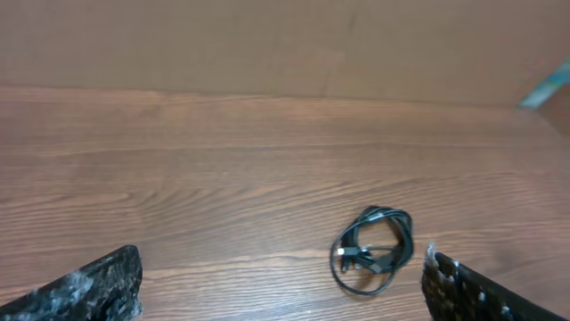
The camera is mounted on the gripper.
> Between the surface at x=240, y=245 and the surface at x=522, y=102, what's the distance in millimetres? Leave out the unit.
1006
> What's the camera's distance to the surface at x=157, y=46 in millimetres? Leave out the unit.
531
> How far does the camera sit from the surface at x=490, y=73 in millimetres? Leave out the unit.
777
> From the camera, how far is the surface at x=134, y=195 in millimetres? Leave out the unit.
431
> Find the distance between the surface at x=240, y=245 and the camera. Answer in millimetres. Leave out the unit.
416
> So how far away from us is the surface at x=168, y=217 in this picture in millimetres? Leave out the unit.
421
> Judging from the image, how far is the surface at x=168, y=217 from the surface at x=157, y=46 in millimetres? Leave out the unit.
320
